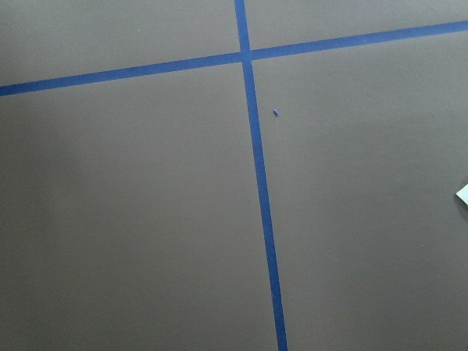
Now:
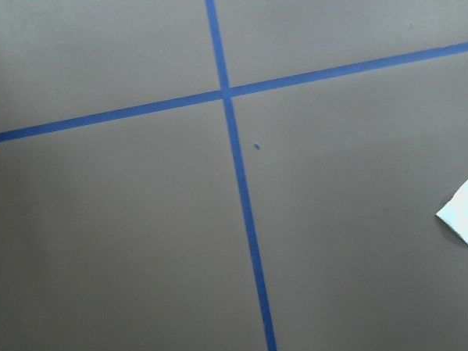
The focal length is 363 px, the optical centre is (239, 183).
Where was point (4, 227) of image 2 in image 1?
[58, 174]
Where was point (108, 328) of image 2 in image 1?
[153, 280]
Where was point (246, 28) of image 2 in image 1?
out of view
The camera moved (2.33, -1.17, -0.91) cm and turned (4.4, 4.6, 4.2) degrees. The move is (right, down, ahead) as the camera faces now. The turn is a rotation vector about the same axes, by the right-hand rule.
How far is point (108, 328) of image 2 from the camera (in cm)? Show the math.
Match in image 1: (153, 280)
Lens distortion: small
Without the rotation = (153, 280) rotated by (-4.4, -4.6, -4.2) degrees = (128, 321)
Shift in x = 128 - 108 = 20 px
Pixels from centre = 128 - 239 = -111 px
Depth = (focal length * move right - pixels from centre * move ahead) / shift = (363 * 2.33 - (-111) * (-0.91)) / 20 = (845.79 - 101.01) / 20 = 744.78 / 20 = 37.2 cm
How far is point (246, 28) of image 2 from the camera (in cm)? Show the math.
Match in image 1: out of view, so can't triangulate
Depth by eye: about 39.0 cm
